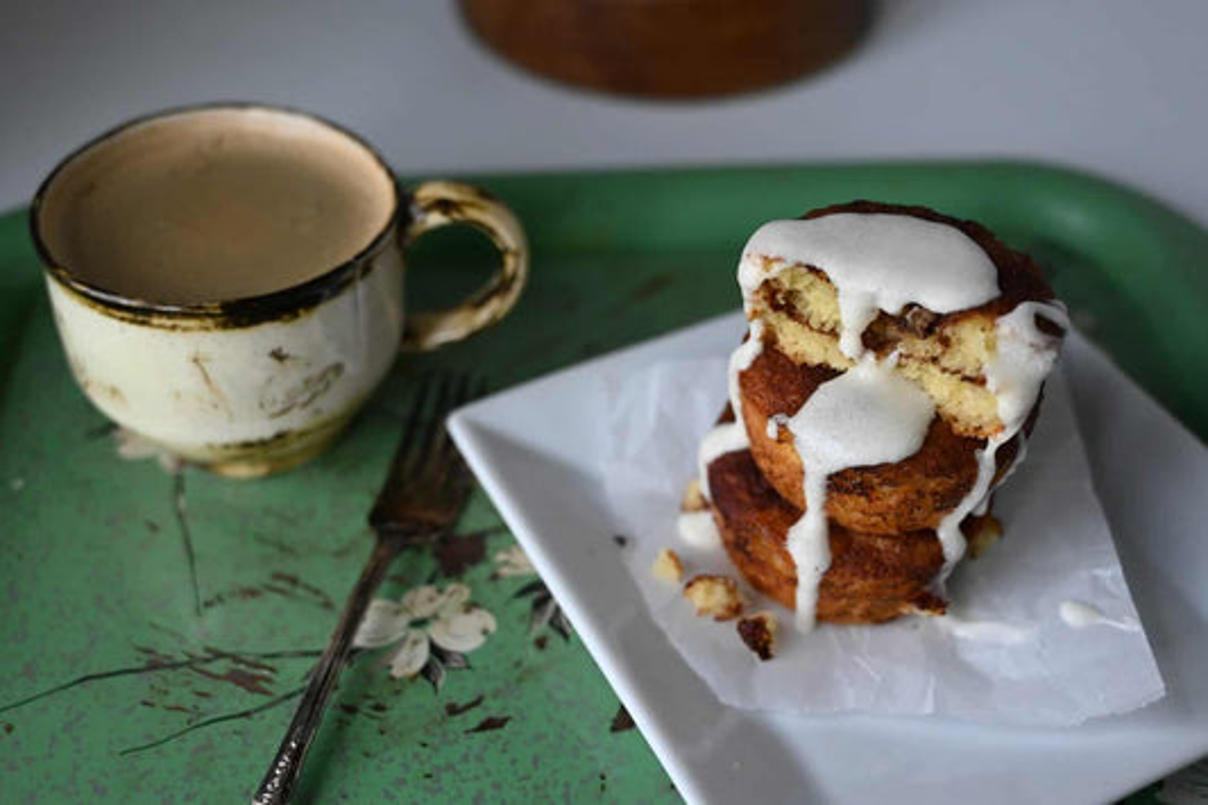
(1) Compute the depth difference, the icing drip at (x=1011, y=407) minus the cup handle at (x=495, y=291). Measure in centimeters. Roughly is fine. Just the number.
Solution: -10
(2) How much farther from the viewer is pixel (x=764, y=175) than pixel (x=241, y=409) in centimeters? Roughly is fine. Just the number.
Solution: 10
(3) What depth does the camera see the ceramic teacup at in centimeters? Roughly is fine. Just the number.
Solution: 51
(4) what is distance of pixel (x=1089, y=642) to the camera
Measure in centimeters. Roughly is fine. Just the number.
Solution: 47
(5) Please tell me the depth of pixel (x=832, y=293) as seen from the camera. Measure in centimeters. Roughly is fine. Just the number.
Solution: 46
